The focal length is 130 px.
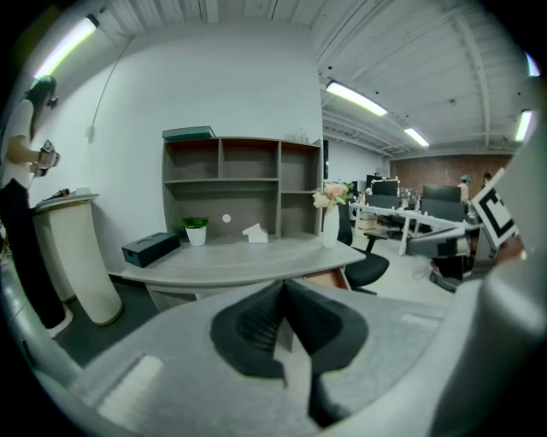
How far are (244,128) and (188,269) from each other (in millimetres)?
778

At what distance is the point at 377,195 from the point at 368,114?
1.781 m

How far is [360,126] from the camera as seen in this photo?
2.458m

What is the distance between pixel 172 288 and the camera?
347 millimetres

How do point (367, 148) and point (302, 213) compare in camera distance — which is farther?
point (367, 148)

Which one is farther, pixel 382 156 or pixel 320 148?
pixel 382 156

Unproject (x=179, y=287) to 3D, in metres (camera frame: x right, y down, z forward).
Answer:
(-0.345, 0.249, 0.350)

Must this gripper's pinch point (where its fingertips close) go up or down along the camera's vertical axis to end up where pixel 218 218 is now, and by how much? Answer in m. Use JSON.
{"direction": "up", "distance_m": 0.036}

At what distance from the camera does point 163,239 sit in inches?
18.44

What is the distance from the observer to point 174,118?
54.7 centimetres

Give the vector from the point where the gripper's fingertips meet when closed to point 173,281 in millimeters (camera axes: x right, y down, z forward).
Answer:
(-346, 157, 210)

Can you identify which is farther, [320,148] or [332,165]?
[332,165]

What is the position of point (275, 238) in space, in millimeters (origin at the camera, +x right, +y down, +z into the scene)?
(-16, 132, 743)

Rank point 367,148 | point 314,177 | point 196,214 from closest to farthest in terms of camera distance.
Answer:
point 196,214 → point 314,177 → point 367,148

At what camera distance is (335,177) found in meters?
3.502

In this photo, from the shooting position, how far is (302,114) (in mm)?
727

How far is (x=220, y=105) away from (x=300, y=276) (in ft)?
3.332

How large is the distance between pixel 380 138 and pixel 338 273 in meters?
4.099

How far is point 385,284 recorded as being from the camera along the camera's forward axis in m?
1.109

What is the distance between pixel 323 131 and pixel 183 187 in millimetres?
3539

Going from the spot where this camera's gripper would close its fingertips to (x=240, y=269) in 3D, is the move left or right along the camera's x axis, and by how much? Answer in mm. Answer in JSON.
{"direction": "left", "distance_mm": 143}

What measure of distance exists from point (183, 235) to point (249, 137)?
68.5 cm

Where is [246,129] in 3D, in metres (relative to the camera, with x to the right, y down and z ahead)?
(-0.189, -0.517, 0.671)

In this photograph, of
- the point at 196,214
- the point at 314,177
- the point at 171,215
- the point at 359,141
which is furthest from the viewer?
the point at 359,141

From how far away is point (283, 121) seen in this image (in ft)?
2.331

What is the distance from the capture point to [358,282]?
2.319 ft

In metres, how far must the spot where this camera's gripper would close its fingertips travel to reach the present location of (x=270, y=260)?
0.406
